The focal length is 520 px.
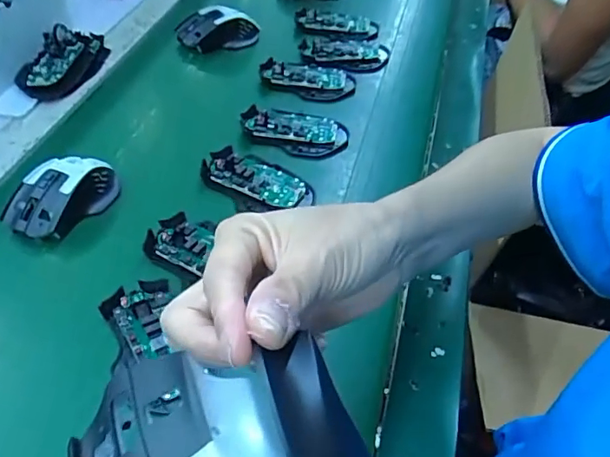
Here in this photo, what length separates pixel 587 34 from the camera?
34.03 inches

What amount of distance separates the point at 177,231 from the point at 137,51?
32.4 centimetres

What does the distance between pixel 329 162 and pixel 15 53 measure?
39.7cm

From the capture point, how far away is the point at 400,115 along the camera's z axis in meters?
0.635

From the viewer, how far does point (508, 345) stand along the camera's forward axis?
552mm

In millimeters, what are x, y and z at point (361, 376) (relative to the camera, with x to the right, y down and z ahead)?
(41, 110, 376)

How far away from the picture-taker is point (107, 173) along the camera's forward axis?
49.5 cm

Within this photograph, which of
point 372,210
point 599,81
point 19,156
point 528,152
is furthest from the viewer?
point 599,81

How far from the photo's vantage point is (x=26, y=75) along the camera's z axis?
62.8 centimetres

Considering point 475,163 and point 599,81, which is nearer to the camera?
point 475,163

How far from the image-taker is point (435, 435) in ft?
1.152

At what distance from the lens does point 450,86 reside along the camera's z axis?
0.701m

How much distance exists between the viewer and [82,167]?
479mm

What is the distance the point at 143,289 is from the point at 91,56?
0.397m

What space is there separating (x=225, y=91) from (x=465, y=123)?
1.035 feet

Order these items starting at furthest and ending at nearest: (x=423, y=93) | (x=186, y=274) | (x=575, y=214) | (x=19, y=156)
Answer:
(x=423, y=93) > (x=19, y=156) > (x=186, y=274) > (x=575, y=214)

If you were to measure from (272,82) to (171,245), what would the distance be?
0.302m

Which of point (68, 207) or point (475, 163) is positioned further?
point (68, 207)

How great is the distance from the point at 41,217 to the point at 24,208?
0.064 ft

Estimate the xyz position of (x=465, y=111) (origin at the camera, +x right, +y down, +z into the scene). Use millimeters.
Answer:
(191, -137, 659)

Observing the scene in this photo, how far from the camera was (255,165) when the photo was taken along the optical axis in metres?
0.530

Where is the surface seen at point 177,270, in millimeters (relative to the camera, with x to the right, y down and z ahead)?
(-109, 36, 432)

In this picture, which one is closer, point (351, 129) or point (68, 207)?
point (68, 207)
